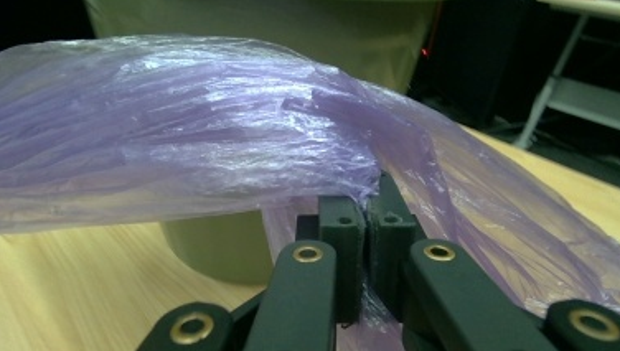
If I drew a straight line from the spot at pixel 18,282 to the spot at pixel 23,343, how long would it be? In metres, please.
Around 0.05 m.
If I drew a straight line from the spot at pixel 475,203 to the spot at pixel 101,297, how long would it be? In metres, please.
Around 0.23 m.
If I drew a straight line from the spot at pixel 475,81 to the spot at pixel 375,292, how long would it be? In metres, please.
Around 1.85 m.
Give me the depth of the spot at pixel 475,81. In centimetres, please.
169 cm from the camera.
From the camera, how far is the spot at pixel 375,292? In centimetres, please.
The camera is 8 cm from the spot at pixel 375,292.
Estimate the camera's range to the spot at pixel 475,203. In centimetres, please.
Somewhere near 16 cm.
